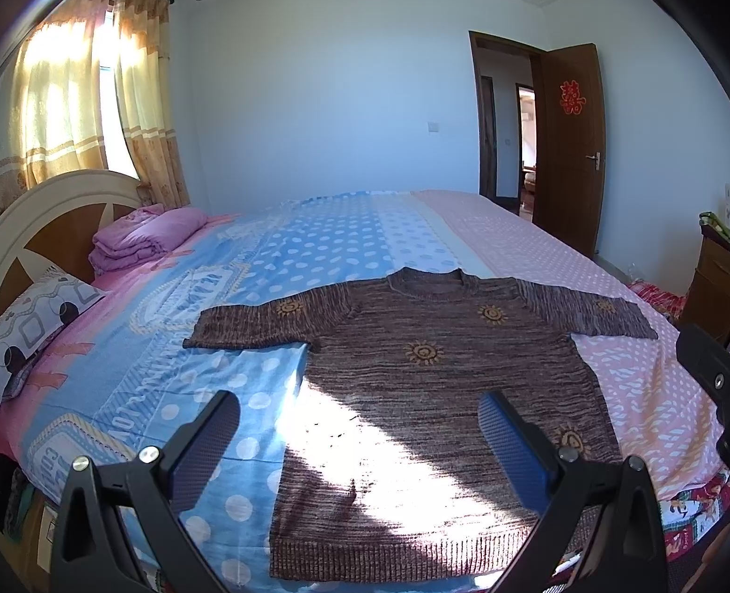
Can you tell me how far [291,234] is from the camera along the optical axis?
941 millimetres

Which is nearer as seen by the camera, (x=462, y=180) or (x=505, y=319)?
(x=505, y=319)

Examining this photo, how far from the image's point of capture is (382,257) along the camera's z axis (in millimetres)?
701

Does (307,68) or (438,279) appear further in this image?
(307,68)

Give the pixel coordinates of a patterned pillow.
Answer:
(33,324)

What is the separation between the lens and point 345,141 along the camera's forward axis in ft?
7.028

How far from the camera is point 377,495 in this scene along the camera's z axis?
22.9cm

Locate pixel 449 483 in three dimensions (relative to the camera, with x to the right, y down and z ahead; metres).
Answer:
(0.084, 0.181, 0.230)

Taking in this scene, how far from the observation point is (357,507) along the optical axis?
221 mm

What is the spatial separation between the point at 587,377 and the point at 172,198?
219.6cm

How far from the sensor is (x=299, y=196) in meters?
2.336

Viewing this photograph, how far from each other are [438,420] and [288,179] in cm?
238.7

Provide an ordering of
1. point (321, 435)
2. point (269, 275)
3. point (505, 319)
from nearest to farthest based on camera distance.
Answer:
point (321, 435) < point (505, 319) < point (269, 275)

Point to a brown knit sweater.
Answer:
[413, 381]

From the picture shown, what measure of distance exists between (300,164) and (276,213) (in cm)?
116.6

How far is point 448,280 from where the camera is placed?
0.567 metres

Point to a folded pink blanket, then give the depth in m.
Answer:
(146,237), 0.933 m

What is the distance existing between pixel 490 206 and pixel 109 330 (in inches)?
58.13

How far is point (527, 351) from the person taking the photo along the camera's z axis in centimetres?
36.9

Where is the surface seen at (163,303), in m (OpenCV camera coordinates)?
(-0.501, 0.012, 0.593)

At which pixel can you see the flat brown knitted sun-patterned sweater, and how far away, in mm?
(441,385), 337 mm
